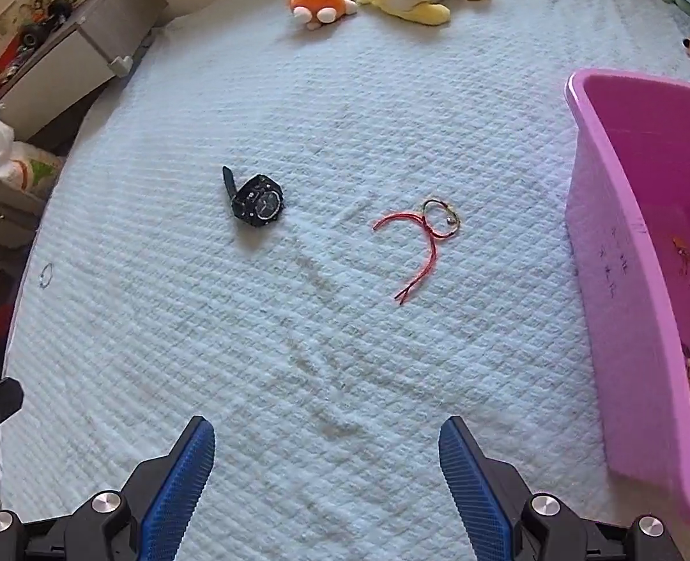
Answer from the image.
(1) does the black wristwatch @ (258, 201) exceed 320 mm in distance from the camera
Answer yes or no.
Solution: yes
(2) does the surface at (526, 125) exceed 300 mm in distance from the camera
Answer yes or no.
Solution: yes
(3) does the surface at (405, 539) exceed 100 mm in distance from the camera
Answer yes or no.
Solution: yes
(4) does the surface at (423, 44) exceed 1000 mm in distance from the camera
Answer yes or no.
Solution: no
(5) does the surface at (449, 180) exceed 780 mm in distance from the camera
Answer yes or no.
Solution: no
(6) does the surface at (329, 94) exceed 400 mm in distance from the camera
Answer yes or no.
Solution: yes
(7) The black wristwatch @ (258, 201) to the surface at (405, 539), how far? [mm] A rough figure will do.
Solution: approx. 419 mm
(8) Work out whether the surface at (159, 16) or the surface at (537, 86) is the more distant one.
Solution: the surface at (159, 16)
